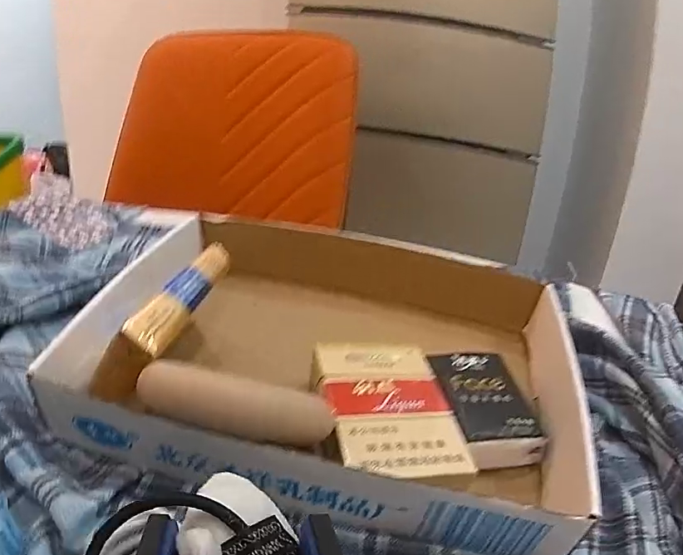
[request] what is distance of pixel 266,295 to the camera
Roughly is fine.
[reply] 13 in
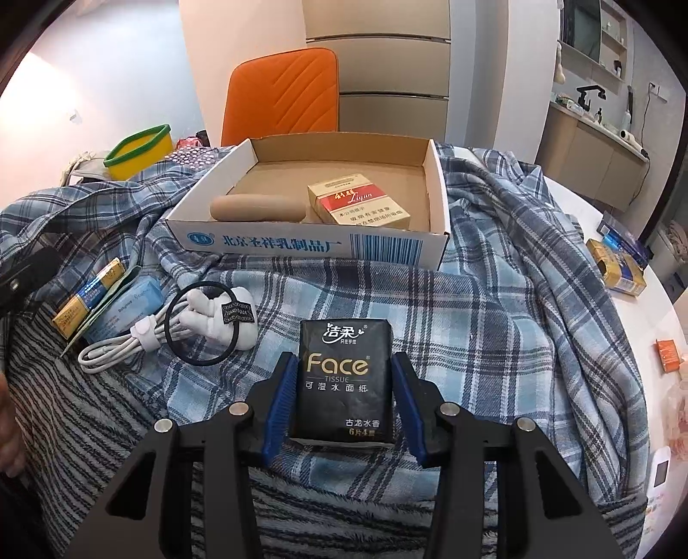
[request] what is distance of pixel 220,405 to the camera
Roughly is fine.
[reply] 5 in
